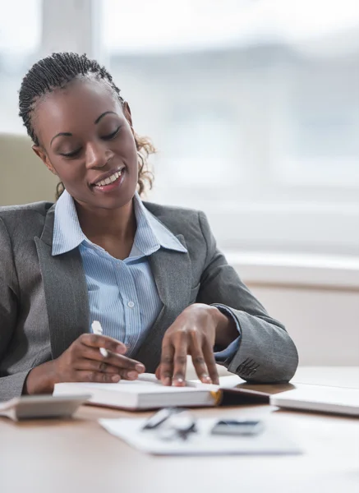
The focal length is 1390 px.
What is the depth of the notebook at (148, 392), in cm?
173.0
